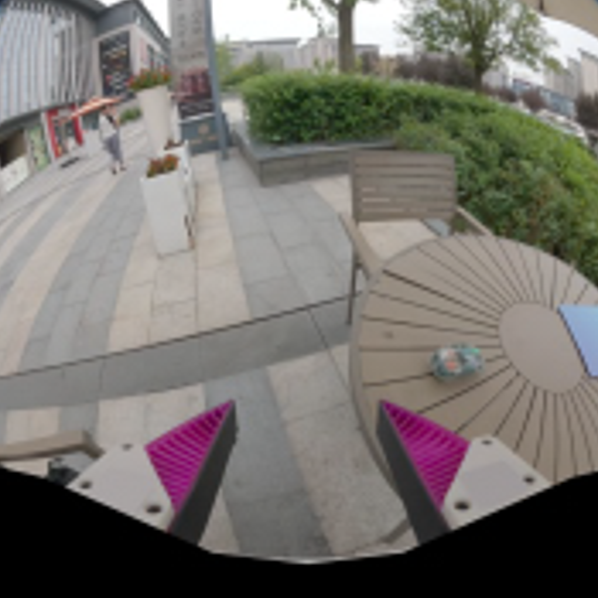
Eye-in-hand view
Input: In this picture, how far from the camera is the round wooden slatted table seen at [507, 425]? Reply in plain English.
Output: Somewhere near 0.34 meters.
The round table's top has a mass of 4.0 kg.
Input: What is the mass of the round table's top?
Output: The round table's top has a mass of 4.0 kg.
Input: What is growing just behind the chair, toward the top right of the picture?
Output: A green hedge
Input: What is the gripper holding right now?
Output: The gripper is not holding anything.
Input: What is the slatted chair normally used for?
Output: It is normally used for sitting on.
